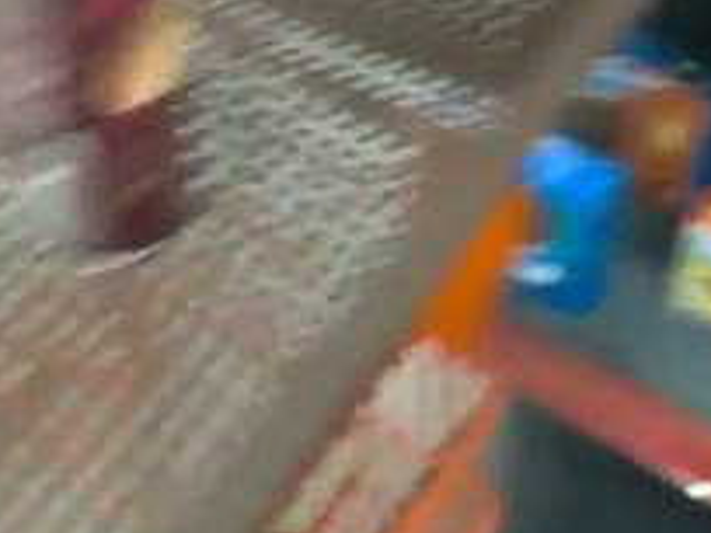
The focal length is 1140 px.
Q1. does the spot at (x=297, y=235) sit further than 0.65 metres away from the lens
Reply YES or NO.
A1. NO

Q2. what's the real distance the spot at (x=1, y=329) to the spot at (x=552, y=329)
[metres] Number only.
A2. 0.475

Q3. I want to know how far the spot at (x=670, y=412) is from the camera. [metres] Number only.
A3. 0.769

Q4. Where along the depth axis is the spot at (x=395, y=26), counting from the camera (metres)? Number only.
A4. 0.489

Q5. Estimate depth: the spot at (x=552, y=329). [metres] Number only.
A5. 0.804

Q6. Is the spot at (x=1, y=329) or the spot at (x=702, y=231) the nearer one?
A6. spot at (x=1, y=329)

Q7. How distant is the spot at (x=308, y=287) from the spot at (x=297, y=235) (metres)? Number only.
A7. 0.026

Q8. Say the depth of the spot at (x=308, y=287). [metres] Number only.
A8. 0.423

